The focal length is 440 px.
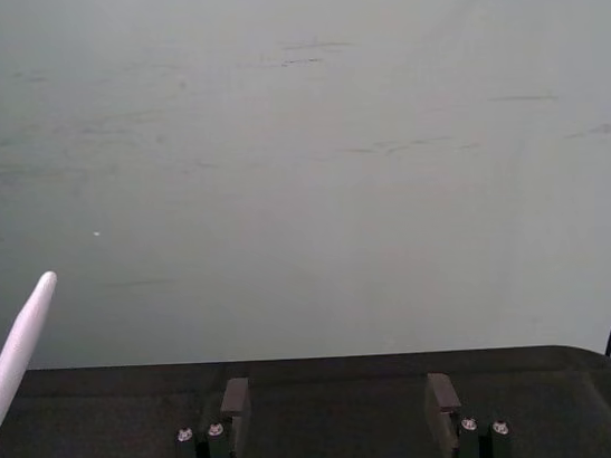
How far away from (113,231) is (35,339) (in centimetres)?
57.0

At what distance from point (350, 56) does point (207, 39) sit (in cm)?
19.7

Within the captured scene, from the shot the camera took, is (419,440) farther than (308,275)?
No

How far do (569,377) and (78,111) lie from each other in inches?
26.84

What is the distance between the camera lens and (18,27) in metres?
0.603

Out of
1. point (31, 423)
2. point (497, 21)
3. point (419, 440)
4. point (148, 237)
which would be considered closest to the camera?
point (419, 440)

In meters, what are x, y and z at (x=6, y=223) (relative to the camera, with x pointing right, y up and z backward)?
(-0.480, 0.008, -0.702)

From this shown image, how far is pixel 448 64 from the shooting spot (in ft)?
1.974

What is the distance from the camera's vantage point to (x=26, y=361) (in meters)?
0.166

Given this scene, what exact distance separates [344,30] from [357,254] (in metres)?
0.327

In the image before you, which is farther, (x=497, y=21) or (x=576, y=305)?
(x=576, y=305)

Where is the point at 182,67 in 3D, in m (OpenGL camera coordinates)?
(-0.172, 0.226, -0.613)

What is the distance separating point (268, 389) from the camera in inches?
14.24

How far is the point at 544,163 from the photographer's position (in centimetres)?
64.3

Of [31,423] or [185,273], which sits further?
[185,273]

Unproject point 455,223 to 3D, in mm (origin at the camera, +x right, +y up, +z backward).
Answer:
(231, 8, -677)

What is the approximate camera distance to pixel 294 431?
0.320 metres

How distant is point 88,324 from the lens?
0.758 metres

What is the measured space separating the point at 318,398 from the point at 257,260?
1.238 feet

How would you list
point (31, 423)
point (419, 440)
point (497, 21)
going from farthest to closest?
point (497, 21) → point (31, 423) → point (419, 440)

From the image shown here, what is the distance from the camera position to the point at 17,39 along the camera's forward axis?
0.608 metres

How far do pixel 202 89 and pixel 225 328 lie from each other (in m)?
0.390

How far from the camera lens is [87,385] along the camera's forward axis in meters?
0.382
